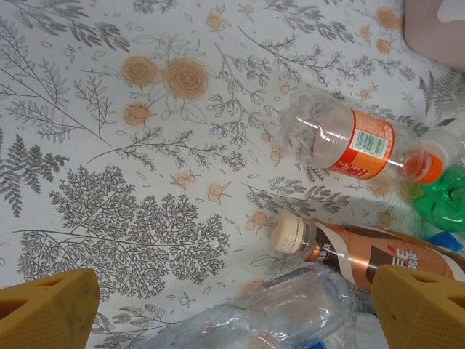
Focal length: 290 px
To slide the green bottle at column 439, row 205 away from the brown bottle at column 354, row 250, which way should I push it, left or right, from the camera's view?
Right
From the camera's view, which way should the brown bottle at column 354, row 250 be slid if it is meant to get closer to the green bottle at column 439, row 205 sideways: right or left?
Right
